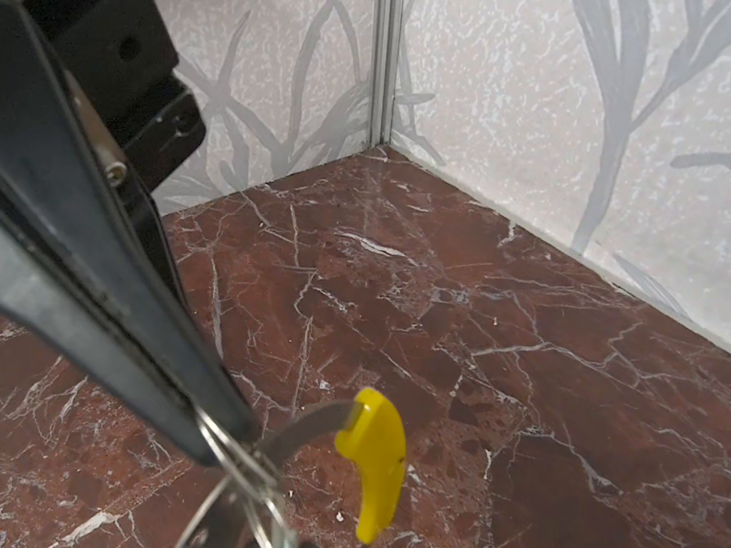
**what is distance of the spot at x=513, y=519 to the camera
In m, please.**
0.413 meters

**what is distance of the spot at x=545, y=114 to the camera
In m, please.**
0.688 meters

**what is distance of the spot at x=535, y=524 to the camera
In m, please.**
0.412 meters

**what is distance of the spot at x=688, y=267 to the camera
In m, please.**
0.616 meters

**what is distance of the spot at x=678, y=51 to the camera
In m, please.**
0.560 meters

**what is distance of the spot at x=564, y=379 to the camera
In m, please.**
0.524 meters

